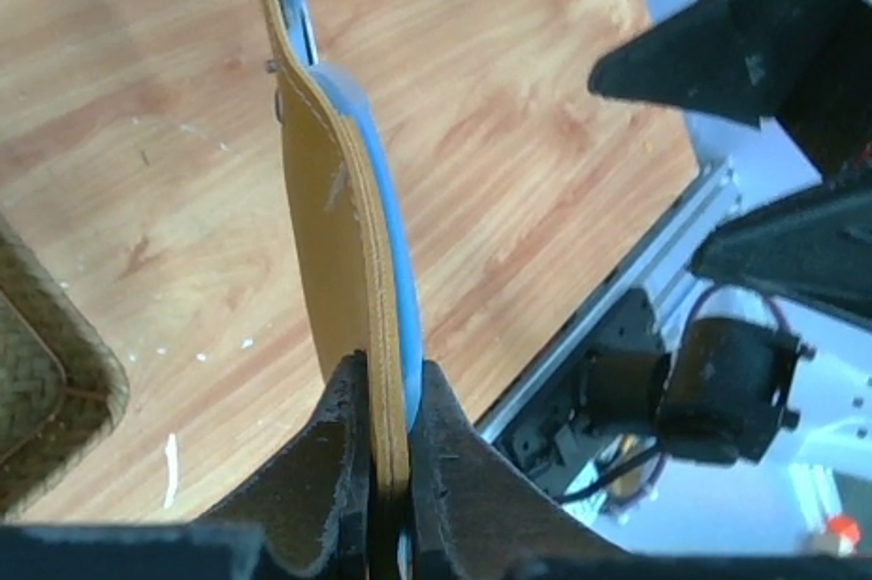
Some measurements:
end effector lateral offset to the yellow leather = 0.4 in to the left
gripper advance to level with the yellow leather = 0.4 in
